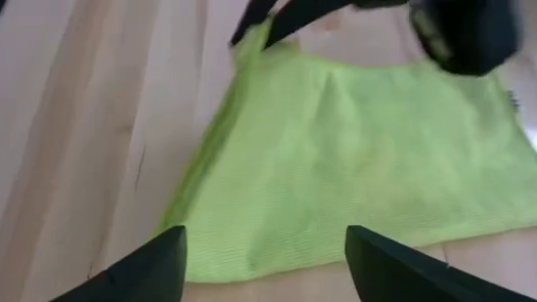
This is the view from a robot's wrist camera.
Query: Right or left: which way to slide the gripper toward the lime green towel near x=387, y=148? Reply in plain English.
Result: For the lime green towel near x=387, y=148, it's right.
Query: Determine the axial distance between the fingertips and the lime green towel near x=387, y=148. I need it in centimeters. Reply in plain English.
Result: Something like 15.2 centimeters.
